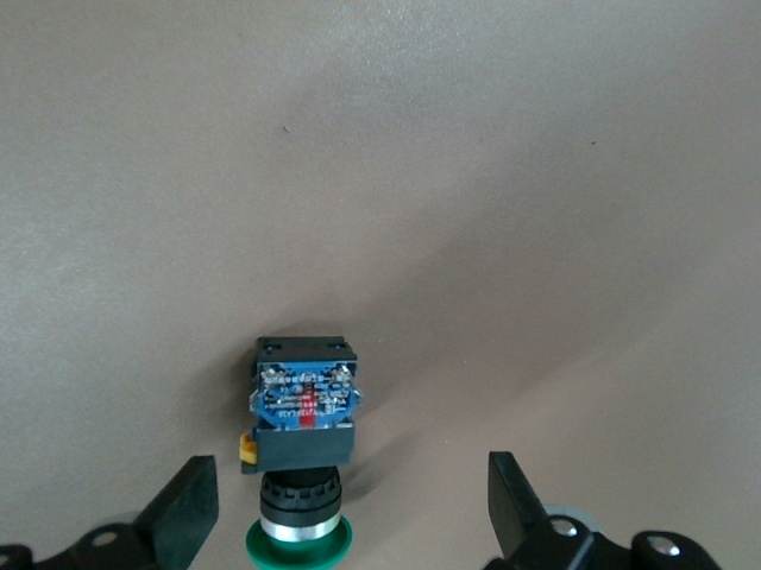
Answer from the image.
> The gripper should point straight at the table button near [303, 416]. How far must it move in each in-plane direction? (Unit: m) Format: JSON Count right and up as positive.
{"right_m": -0.016, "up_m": 0.021}
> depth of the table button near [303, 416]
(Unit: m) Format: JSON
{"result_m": 0.153}
